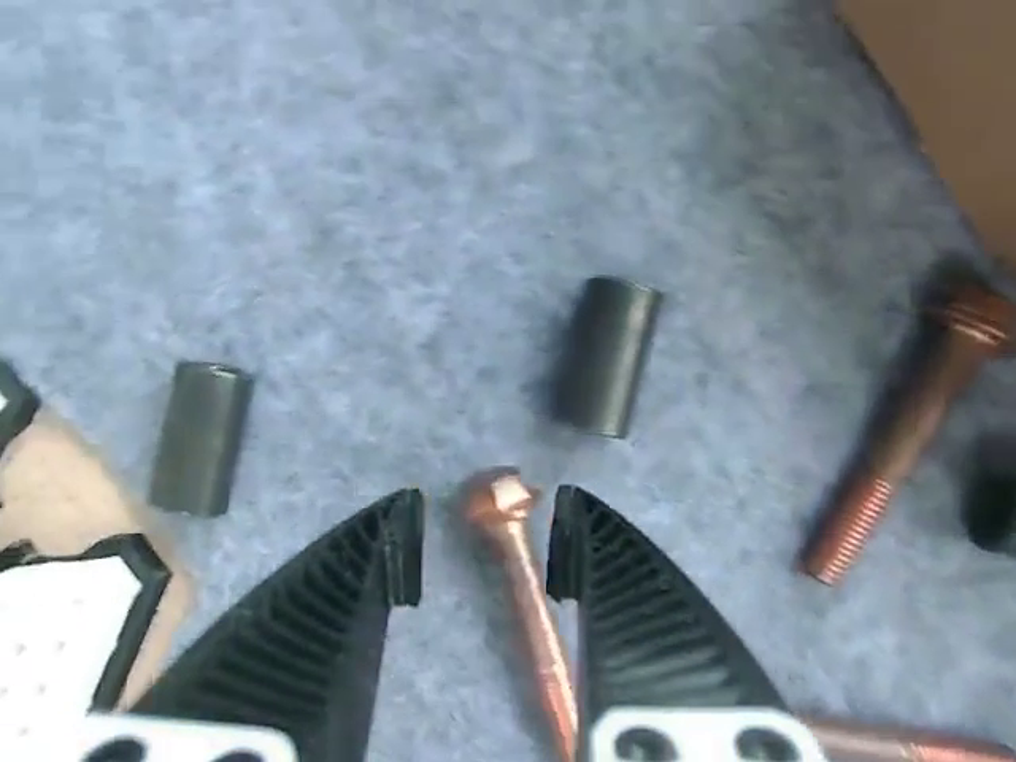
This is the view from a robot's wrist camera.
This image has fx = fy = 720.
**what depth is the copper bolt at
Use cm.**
17.2 centimeters.

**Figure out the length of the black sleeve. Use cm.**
3.6 centimeters.

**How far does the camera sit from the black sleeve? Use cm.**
16.6 centimeters.

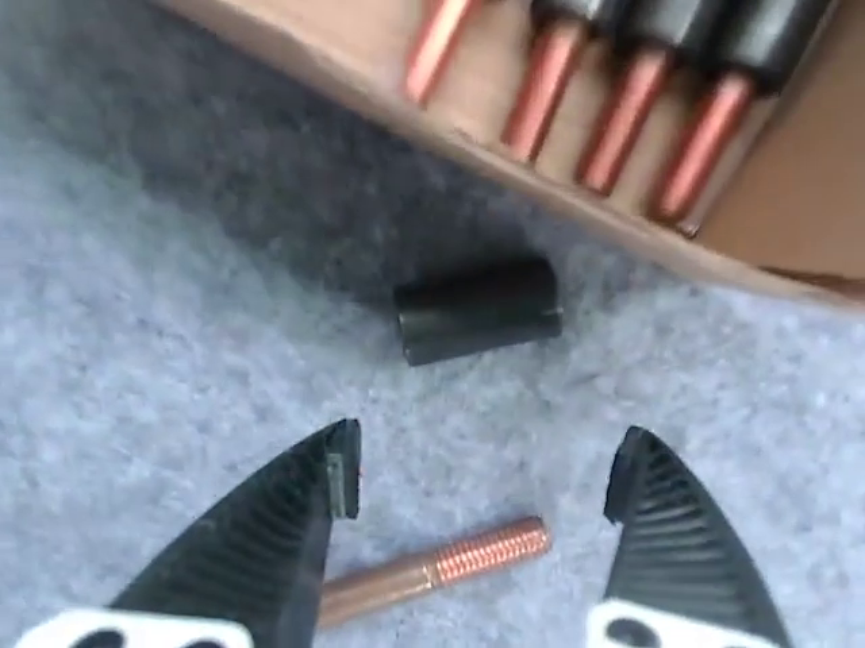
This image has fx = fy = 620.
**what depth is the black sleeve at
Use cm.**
13.1 centimeters.

